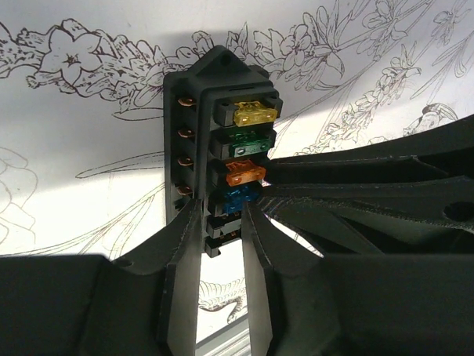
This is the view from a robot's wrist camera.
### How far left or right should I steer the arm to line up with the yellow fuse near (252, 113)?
My estimate is 0.7 inches to the right.

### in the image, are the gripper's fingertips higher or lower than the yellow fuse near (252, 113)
The gripper's fingertips are lower in the image.

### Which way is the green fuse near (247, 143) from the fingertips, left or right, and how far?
Roughly 0.6 inches to the right for the green fuse near (247, 143).

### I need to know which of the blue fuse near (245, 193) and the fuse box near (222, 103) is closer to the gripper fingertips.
closer: the blue fuse

